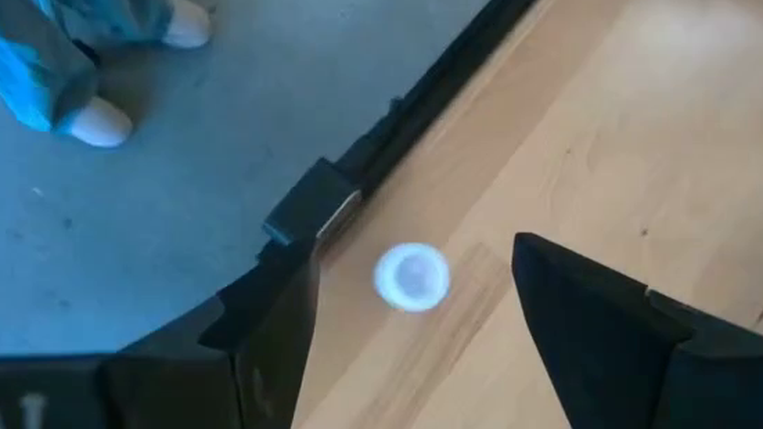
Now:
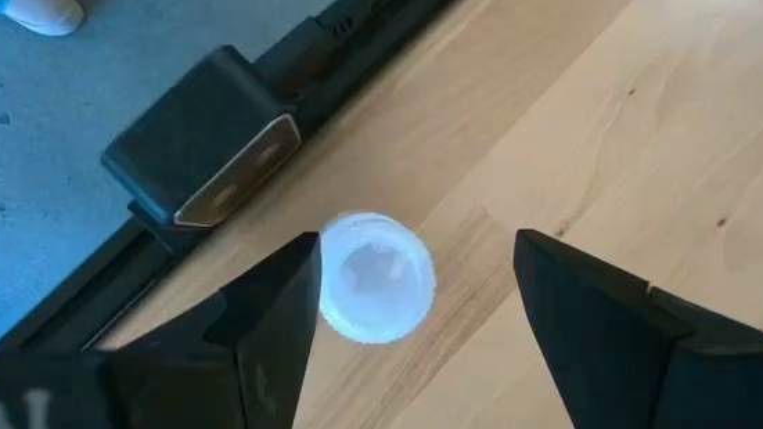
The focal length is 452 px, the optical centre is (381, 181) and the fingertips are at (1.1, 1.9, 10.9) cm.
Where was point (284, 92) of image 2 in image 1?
[355, 179]
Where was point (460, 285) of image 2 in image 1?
[470, 291]
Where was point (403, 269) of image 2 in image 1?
[431, 269]
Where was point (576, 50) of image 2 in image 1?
[527, 130]
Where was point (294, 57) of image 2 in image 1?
[356, 159]
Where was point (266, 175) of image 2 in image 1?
[342, 227]
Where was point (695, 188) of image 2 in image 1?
[623, 212]
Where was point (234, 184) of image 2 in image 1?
[328, 233]
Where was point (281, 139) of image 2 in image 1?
[353, 205]
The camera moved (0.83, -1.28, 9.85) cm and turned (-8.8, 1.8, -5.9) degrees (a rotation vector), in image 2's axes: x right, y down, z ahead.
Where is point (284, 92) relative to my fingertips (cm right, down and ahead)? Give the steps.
Match in image 1: (355, 179)
Lens distortion: small
With the camera's turn undone = (355, 179) rotated by (8.8, -1.8, 5.9) degrees = (344, 106)
Parallax in x = 344 - 284 = 60 px
Pixels from centre = 344 - 381 = -37 px
Depth = (focal length * move right - pixels from centre * move ahead) / parallax = (452 * 0.83 - (-37) * 9.85) / 60 = (375.16 - (-364.45)) / 60 = 739.61 / 60 = 12.3 cm
Right of the camera = (x - centre x) * depth / focal length = (284 - 381) * 12.3 / 452 = -2.6 cm
Down from the camera = (y - centre y) * depth / focal length = (92 - 181) * 12.3 / 452 = -2.4 cm
From the fingertips = (right, down, depth) - fingertips = (-2.6, -2.4, 12.3) - (1.1, 1.9, 10.9) = (-3.7, -4.3, 1.4) cm
Would the fingertips close on that exact spot? no
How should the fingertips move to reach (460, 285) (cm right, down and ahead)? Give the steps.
Match in image 1: (470, 291)
Lens distortion: small
With the camera's turn undone = (470, 291) rotated by (8.8, -1.8, 5.9) degrees = (445, 227)
Parallax in y = 227 - 285 = -58 px
Pixels from centre = 227 - 181 = 46 px
Depth = (focal length * move down - pixels from centre * move ahead) / parallax = (452 * (-1.28) - 46 * 9.85) / (-58) = (-578.56 - 453.1) / (-58) = -1031.66 / (-58) = 17.8 cm
Right of the camera = (x - centre x) * depth / focal length = (460 - 381) * 17.8 / 452 = 3.1 cm
Down from the camera = (y - centre y) * depth / focal length = (285 - 181) * 17.8 / 452 = 4.1 cm
From the fingertips = (right, down, depth) - fingertips = (3.1, 4.1, 17.8) - (1.1, 1.9, 10.9) = (2.0, 2.2, 6.9) cm
Would the fingertips close on that exact spot? no
